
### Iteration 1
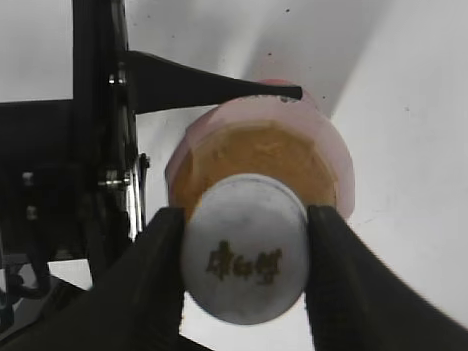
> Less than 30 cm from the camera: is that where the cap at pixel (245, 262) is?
yes
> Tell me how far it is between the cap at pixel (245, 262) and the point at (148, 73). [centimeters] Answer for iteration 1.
approx. 10.5 cm

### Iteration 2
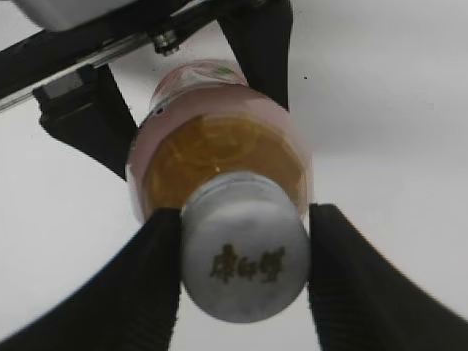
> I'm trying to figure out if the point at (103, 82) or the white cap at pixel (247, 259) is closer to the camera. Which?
the white cap at pixel (247, 259)
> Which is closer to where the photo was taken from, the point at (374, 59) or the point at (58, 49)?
the point at (58, 49)
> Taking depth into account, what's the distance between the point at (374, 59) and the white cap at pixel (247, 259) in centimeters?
approx. 25.3 cm
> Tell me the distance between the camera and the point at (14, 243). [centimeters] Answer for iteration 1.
approx. 17.7 cm

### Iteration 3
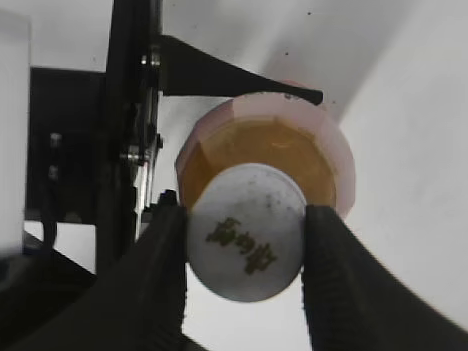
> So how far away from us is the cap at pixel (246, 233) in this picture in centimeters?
approx. 10.7 cm
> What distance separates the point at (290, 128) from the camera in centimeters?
approx. 14.5 cm

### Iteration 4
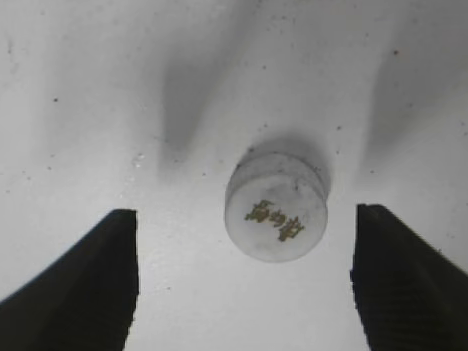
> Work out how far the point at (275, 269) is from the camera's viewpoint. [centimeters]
approx. 15.4 cm
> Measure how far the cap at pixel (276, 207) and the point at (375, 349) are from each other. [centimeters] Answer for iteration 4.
approx. 4.1 cm
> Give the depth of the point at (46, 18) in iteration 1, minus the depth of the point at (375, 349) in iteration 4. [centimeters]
21.0 cm
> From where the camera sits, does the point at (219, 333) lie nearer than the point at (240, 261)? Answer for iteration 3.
no
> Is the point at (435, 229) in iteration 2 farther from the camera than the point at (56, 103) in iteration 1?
yes
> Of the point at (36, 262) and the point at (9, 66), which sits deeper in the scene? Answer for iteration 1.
the point at (9, 66)
